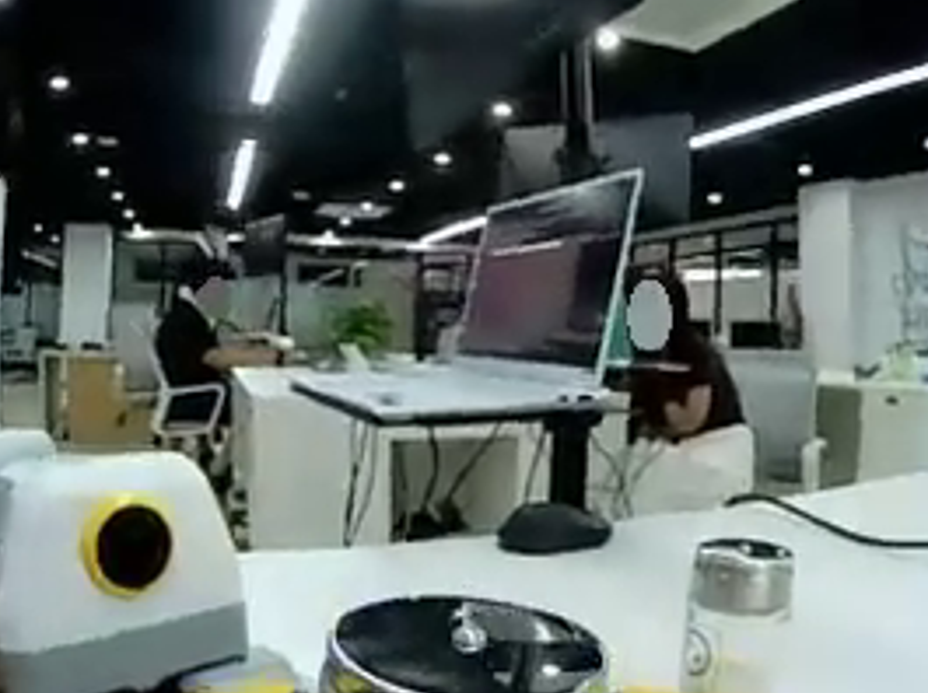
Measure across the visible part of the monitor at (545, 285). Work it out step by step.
Actual size ≈ 21.2 cm
Edges: (529, 362), (565, 191)
Size in the image = √((565 - 529)² + (362 - 191)²) = 175 px
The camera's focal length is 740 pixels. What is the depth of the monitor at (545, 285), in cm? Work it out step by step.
Depth = focal length · actual size / size in the image = 740 · 21.2 / 175 = 89.6 cm
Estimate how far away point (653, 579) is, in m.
0.516
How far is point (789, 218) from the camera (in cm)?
549.7
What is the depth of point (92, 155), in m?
5.819
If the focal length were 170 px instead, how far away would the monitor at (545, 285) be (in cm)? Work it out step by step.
Depth = focal length · actual size / size in the image = 170 · 21.2 / 175 = 20.6 cm
